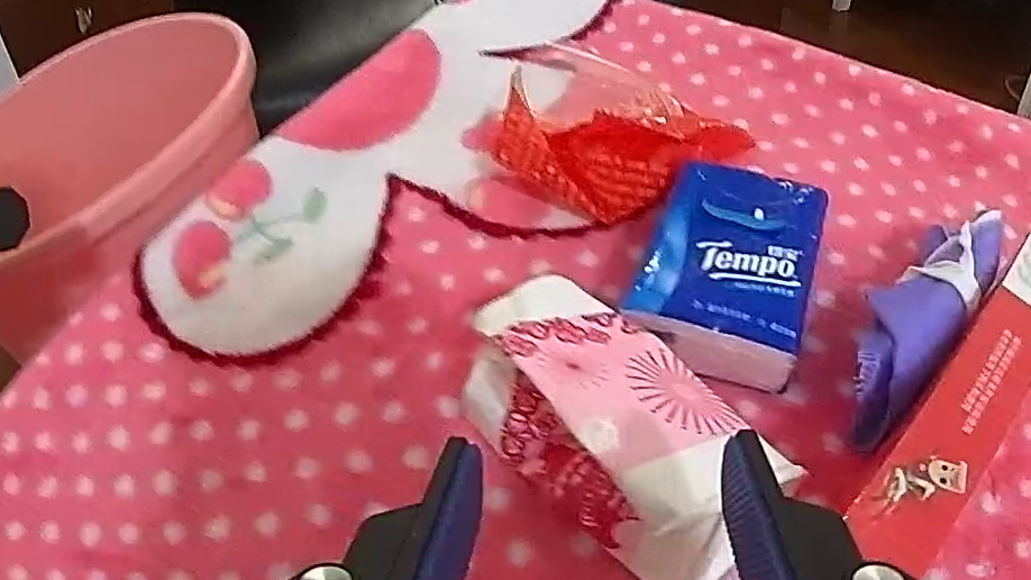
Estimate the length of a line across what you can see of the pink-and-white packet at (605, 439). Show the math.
Actual size ≈ 5.0 cm
Edges: (552, 499), (679, 359)
Size in the image = sqrt((679 - 552)^2 + (499 - 359)^2) = 189 px
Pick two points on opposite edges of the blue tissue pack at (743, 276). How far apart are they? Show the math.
Actual size ≈ 5.2 cm
Edges: (644, 250), (810, 294)
Size in the image = sqrt((810 - 644)^2 + (294 - 250)^2) = 172 px
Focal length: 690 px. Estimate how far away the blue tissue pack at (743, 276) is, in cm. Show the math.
Depth = focal length * actual size / size in the image = 690 * 5.2 / 172 = 20.9 cm
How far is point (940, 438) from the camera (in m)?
0.150
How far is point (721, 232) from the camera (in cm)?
21.5
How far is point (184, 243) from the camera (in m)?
0.238
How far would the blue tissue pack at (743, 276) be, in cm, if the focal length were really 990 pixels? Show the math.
Depth = focal length * actual size / size in the image = 990 * 5.2 / 172 = 29.9 cm
